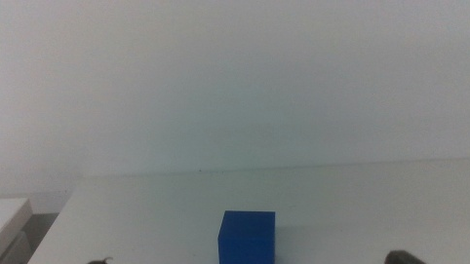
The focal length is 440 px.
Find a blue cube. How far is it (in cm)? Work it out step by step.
Location: (248, 247)
Opposite edges: (218, 247), (274, 248)
Apparent size = sqrt((274 - 218)^2 + (248 - 247)^2) = 56 px
Real size: about 5.0 cm
Depth = focal length * real size / apparent size = 440 * 5.0 / 56 = 39.3 cm
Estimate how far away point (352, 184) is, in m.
0.58
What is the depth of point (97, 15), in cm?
54.6
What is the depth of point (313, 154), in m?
0.63
